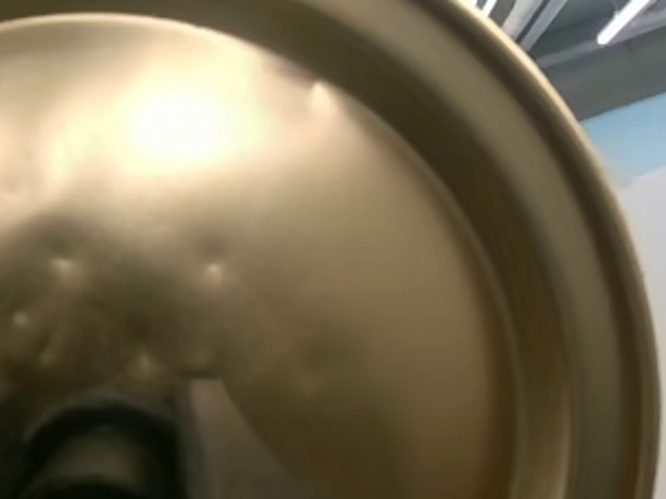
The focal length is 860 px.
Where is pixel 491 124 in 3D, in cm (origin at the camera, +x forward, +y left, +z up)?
(13.7, -2.4, 1.9)

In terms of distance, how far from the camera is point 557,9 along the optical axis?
3.99 m

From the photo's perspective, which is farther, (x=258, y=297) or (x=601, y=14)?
(x=601, y=14)

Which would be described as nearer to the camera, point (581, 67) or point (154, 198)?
point (154, 198)

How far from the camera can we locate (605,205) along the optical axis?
140 mm

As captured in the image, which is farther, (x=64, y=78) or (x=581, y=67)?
(x=581, y=67)

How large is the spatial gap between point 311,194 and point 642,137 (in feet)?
14.55

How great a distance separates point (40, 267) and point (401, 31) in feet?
0.22

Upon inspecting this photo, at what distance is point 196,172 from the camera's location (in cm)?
13.4

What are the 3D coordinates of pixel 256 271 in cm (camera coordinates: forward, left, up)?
(13.8, 1.3, -0.4)

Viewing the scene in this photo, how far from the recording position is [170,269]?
5.34 inches

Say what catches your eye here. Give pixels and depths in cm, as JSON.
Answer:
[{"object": "gold lid", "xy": [146, 122], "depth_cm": 13.2}]

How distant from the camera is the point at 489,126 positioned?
137mm

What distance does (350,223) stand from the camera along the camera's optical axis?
0.459 ft

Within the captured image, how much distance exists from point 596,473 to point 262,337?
0.190 ft

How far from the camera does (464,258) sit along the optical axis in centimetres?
14.4

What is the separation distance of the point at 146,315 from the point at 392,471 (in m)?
0.05

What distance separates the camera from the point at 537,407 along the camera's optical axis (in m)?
0.15
